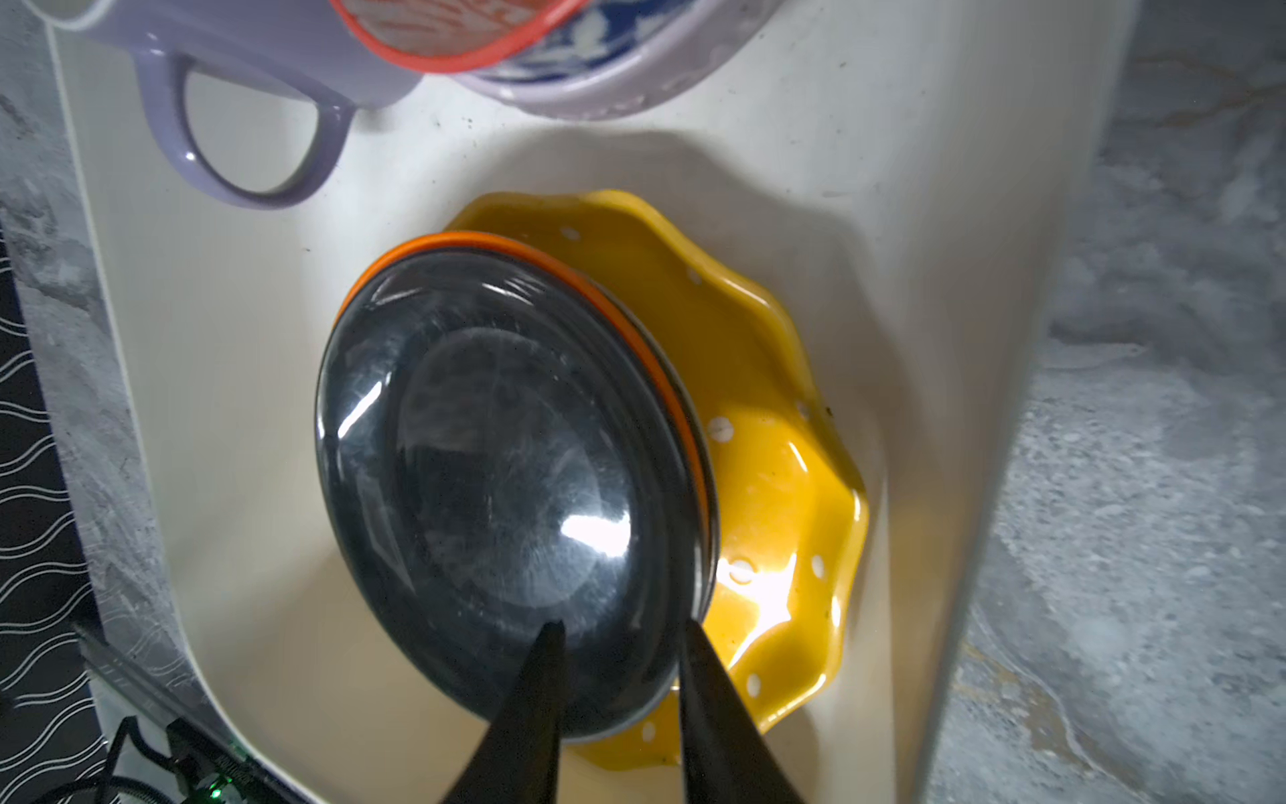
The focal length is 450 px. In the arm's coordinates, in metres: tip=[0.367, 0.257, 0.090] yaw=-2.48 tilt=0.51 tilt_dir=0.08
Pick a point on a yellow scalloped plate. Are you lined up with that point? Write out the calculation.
Yellow scalloped plate: at (788, 484)
Where the gripper would land: (658, 576)
Gap right in the picture ≈ 0.028 m
Gap up in the picture ≈ 0.015 m
Picture right, in the arm's axes = (cos(yaw), sin(yaw)) = (cos(-2.48), sin(-2.48)) = (-0.789, -0.614)
Picture up, in the arm's axes = (-sin(yaw), cos(yaw)) = (0.614, -0.789)
Move = gap right · picture right + gap up · picture up = 0.028 · (-0.789, -0.614) + 0.015 · (0.614, -0.789) = (-0.013, -0.029) m
Goal = tip + move = (0.367, 0.257) + (-0.013, -0.029) = (0.354, 0.228) m
Length of the move = √((-0.013)² + (-0.029)²) = 0.032 m
Lined up (within 0.02 m)? 0.032 ≥ 0.02, so no
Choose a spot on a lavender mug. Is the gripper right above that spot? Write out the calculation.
Lavender mug: at (278, 45)
Where the gripper would land: (658, 576)
Gap right in the picture ≈ -0.117 m
Gap up in the picture ≈ 0.136 m
Picture right, in the arm's axes = (cos(yaw), sin(yaw)) = (cos(-2.48), sin(-2.48)) = (-0.789, -0.614)
Picture up, in the arm's axes = (-sin(yaw), cos(yaw)) = (0.614, -0.789)
Move = gap right · picture right + gap up · picture up = -0.117 · (-0.789, -0.614) + 0.136 · (0.614, -0.789) = (0.176, -0.035) m
Goal = tip + move = (0.367, 0.257) + (0.176, -0.035) = (0.543, 0.222) m
Length of the move = √(0.176² + (-0.035)²) = 0.179 m
Lined up (within 0.02 m)? 0.179 ≥ 0.02, so no
